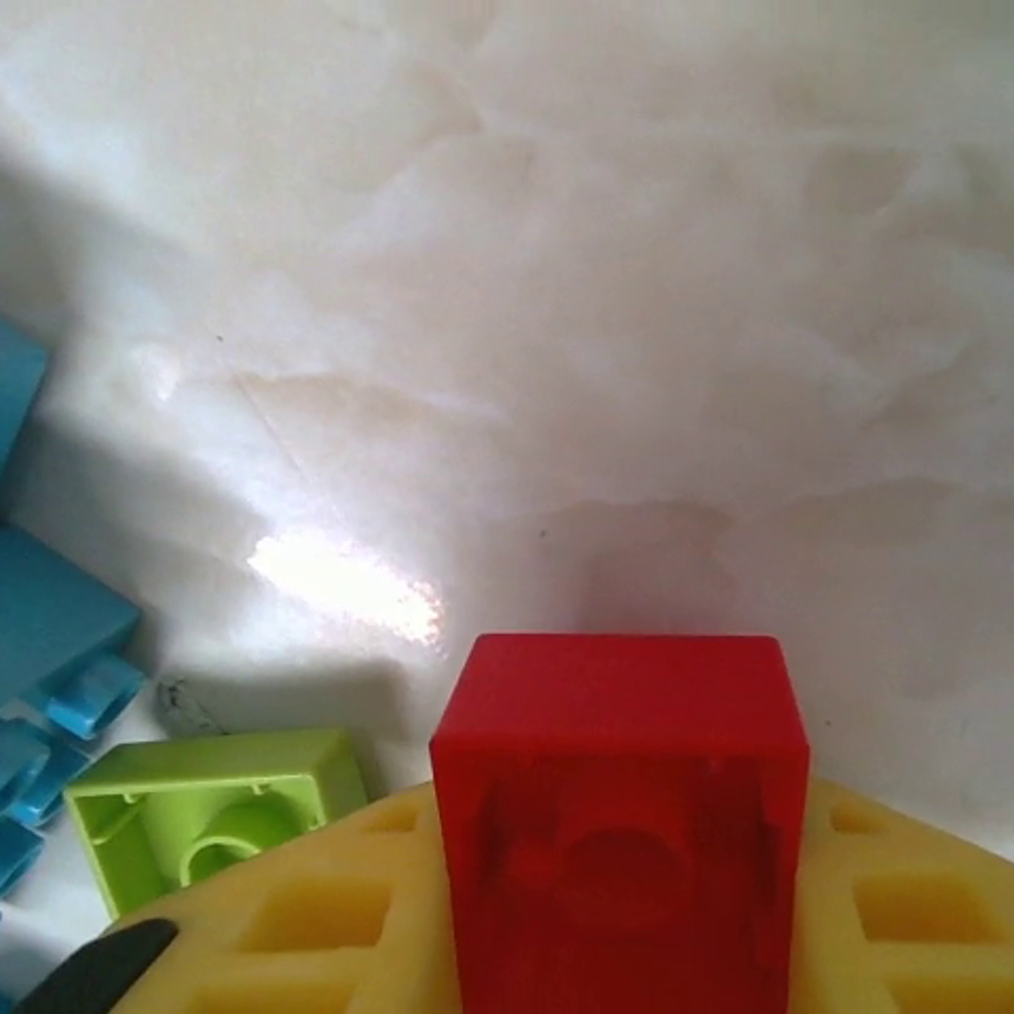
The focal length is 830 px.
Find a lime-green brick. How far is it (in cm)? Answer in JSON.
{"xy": [176, 812], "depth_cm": 10.3}
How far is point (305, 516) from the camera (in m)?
0.098
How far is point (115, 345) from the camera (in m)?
0.093
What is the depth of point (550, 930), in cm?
7.4
